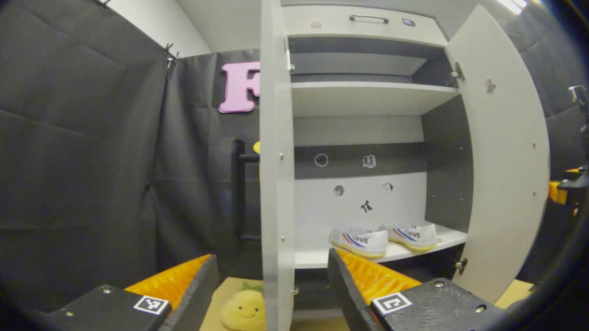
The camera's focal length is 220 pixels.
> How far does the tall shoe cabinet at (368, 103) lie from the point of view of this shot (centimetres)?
61.0 cm
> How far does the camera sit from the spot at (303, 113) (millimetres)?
715 mm
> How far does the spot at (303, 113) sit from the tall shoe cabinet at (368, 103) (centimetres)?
22.2 cm
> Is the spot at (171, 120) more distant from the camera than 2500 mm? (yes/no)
no
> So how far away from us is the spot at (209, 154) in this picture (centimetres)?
103.7 cm
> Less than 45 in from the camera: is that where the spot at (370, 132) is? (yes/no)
yes
